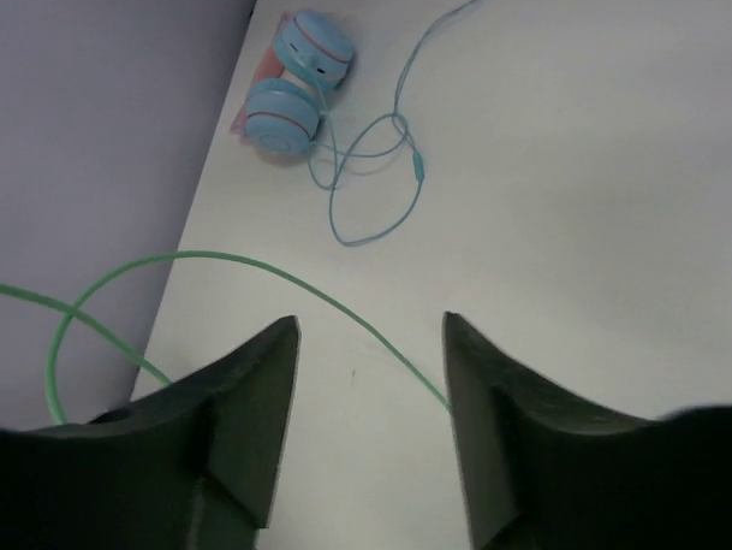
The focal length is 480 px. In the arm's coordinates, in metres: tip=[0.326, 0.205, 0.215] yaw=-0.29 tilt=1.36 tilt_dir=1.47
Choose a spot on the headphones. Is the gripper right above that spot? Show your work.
Headphones: pixel (310, 47)
Spot straight below the gripper: (593, 391)
Gap right in the picture ~ -0.177 m
Gap up in the picture ~ 0.339 m
Picture right, in the arm's axes = (cos(yaw), sin(yaw)) = (cos(-0.29), sin(-0.29)) = (0.958, -0.286)
Picture up, in the arm's axes = (-sin(yaw), cos(yaw)) = (0.286, 0.958)
Move = gap right * picture right + gap up * picture up = -0.177 * (0.958, -0.286) + 0.339 * (0.286, 0.958) = (-0.073, 0.375) m
New position = tip + move = (0.326, 0.205) + (-0.073, 0.375) = (0.253, 0.580) m
Distance to move = sqrt((-0.073)**2 + 0.375**2) = 0.382 m
Lined up (within 0.02 m)? 0.382 >= 0.02, so no
